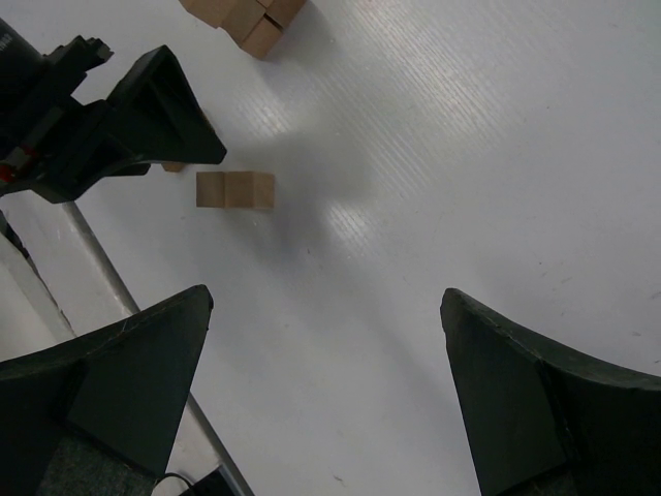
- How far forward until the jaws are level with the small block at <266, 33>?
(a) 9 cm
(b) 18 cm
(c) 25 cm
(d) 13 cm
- (c)
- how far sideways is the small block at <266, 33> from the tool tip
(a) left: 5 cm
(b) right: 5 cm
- (a)
